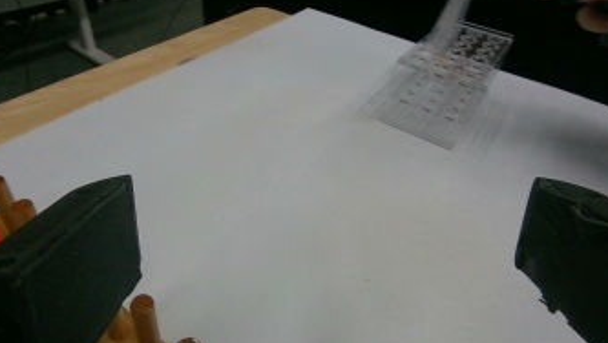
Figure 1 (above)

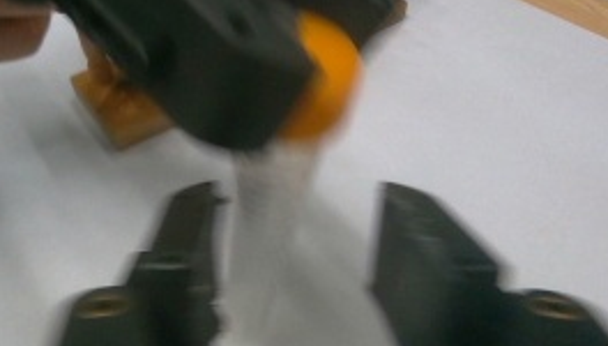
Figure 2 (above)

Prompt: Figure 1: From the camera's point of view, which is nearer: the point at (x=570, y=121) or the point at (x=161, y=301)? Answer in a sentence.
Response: For the point at (x=570, y=121) versus the point at (x=161, y=301), closer to the camera is the point at (x=161, y=301).

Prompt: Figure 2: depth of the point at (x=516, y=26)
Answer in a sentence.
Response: The point at (x=516, y=26) sits 396 mm from the camera.

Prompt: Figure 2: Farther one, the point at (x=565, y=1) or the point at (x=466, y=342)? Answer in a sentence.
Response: From the camera's viewpoint, the farther of the point at (x=565, y=1) and the point at (x=466, y=342) is the point at (x=565, y=1).

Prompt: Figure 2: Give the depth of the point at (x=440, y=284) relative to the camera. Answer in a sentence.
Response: Along the camera's viewing axis, the point at (x=440, y=284) is 79 mm out.

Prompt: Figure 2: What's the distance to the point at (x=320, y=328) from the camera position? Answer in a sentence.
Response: The depth of the point at (x=320, y=328) is 220 mm.

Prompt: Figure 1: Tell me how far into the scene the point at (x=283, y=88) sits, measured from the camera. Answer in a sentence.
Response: The distance from the camera to the point at (x=283, y=88) is 459 mm.

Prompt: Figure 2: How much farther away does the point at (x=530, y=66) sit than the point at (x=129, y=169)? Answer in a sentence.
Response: The range offset of the point at (x=530, y=66) beyond the point at (x=129, y=169) is 85 mm.

